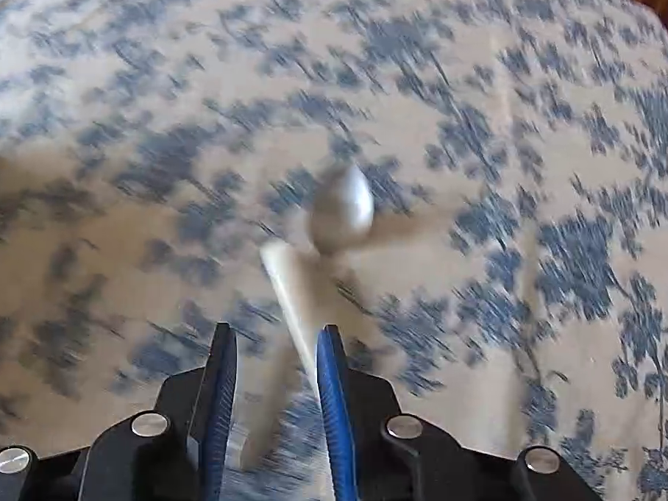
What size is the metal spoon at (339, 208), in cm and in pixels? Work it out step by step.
Actual size ≈ 3.6 cm
Opposite edges: (308, 221), (373, 195)
Apparent size = √((373 − 308)² + (221 − 195)²) = 70 px
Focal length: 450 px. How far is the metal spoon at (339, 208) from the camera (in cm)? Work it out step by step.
Depth = focal length × actual size ÷ apparent size = 450 × 3.6 ÷ 70 = 23.1 cm
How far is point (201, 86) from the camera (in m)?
0.29
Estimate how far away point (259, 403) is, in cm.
16.6
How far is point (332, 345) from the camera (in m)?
0.11
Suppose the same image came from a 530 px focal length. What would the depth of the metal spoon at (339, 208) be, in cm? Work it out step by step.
Depth = focal length × actual size ÷ apparent size = 530 × 3.6 ÷ 70 = 27.3 cm
